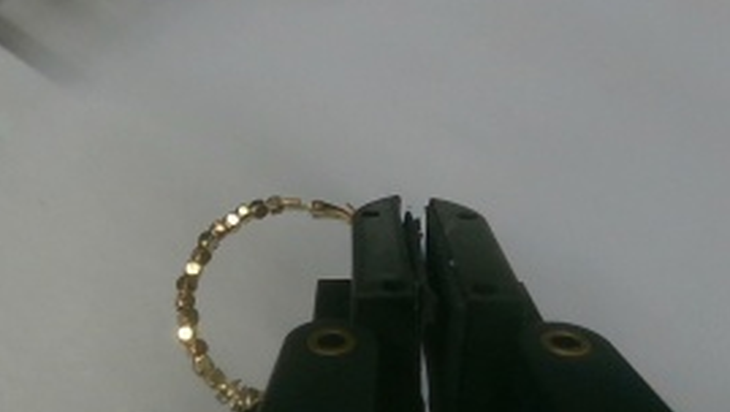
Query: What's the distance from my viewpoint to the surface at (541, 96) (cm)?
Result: 23
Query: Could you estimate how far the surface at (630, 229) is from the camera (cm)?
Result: 20
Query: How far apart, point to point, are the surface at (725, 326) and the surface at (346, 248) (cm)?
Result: 12
